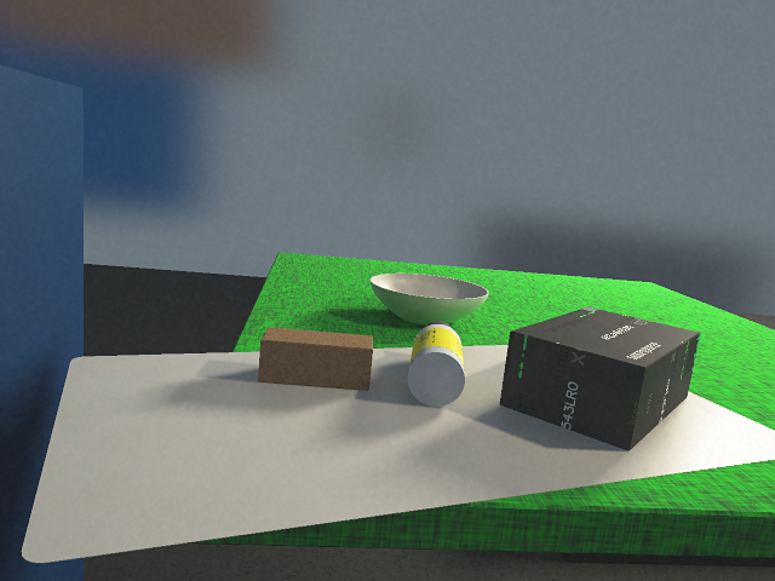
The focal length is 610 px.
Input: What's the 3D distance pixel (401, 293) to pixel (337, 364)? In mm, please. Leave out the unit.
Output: 199
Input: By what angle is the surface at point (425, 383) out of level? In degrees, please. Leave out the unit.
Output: 90
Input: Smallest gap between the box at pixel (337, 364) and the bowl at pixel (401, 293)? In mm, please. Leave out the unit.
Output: 153
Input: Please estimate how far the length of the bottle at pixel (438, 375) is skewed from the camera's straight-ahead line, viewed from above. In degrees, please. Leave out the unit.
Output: 4
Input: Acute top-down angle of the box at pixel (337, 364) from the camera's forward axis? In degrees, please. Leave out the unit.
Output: 86
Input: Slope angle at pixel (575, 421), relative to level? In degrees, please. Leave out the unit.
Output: 90
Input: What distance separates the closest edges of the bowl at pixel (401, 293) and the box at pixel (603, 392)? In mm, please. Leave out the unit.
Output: 125
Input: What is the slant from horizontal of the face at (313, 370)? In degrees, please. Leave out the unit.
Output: 90
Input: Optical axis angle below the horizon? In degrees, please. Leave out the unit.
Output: 12
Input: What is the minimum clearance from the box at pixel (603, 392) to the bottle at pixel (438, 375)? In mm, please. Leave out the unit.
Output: 30
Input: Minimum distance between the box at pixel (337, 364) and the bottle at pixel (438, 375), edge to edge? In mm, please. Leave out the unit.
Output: 29
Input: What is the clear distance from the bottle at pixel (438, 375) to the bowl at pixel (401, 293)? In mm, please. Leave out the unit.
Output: 81
